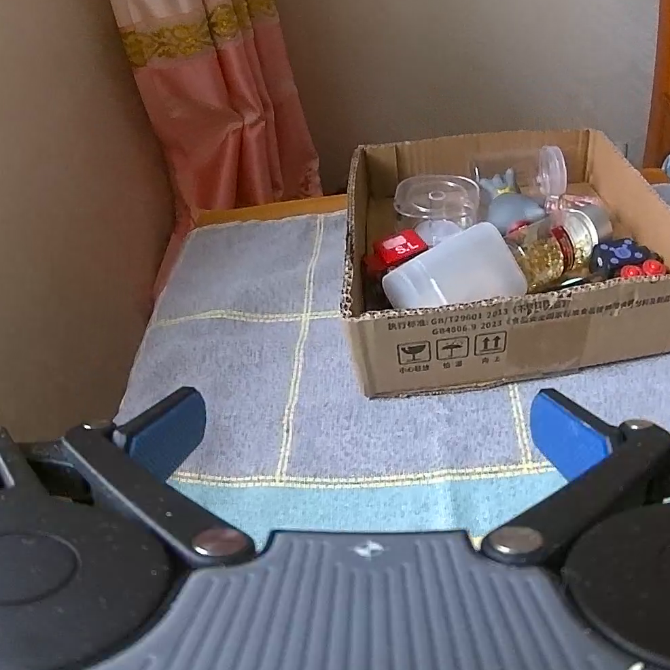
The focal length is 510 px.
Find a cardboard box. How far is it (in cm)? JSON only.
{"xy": [530, 336], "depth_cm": 30.6}
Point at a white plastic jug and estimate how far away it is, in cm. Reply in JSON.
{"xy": [473, 266], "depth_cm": 33.5}
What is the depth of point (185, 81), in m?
0.659
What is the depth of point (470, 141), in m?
0.487
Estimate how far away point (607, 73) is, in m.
0.912
